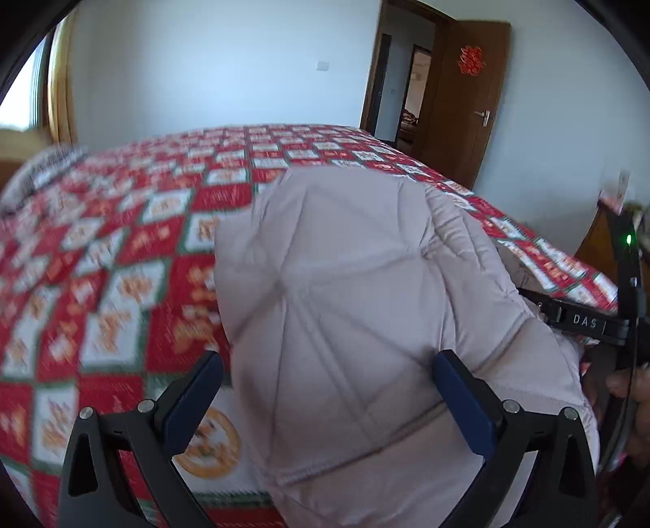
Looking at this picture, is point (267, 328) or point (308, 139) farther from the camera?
point (308, 139)

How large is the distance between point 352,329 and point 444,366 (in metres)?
0.045

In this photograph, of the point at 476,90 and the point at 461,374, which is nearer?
the point at 461,374

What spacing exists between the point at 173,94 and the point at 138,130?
417 mm

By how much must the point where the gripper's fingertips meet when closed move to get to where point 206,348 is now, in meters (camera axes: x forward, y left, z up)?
(0.050, 0.098, -0.020)

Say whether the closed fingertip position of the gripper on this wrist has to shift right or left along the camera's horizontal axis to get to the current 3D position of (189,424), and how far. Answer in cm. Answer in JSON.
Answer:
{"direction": "left", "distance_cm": 5.0}

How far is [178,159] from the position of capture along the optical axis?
0.547 meters

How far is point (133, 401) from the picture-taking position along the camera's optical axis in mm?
131

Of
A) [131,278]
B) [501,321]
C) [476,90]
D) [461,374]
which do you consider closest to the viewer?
[461,374]

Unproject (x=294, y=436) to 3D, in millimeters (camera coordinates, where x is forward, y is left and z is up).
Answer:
(92, 14, -67)

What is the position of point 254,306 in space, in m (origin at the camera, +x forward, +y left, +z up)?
(0.124, 0.037, -0.013)

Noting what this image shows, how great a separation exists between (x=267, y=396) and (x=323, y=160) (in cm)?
60.1

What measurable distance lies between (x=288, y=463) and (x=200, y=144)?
910 millimetres

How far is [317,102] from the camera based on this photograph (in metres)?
1.755

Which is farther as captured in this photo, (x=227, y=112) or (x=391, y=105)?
(x=391, y=105)

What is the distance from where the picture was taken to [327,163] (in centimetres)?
56.6

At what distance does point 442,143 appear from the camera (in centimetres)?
205.5

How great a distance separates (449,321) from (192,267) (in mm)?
253

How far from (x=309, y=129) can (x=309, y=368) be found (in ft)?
3.621

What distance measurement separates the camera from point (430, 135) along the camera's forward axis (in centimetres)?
217.3

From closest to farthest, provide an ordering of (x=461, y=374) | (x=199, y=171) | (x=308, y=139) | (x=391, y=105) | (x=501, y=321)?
1. (x=461, y=374)
2. (x=501, y=321)
3. (x=199, y=171)
4. (x=308, y=139)
5. (x=391, y=105)

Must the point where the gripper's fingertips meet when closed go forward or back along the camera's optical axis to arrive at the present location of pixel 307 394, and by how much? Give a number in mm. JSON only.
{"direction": "back", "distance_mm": 31}

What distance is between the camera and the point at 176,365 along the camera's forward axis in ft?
0.538

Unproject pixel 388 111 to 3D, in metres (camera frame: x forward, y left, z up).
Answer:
(3.378, -0.999, 2.802)

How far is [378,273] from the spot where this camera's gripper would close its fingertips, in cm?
4.7

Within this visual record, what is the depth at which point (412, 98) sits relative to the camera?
10.710 ft

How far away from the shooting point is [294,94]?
5.392 feet
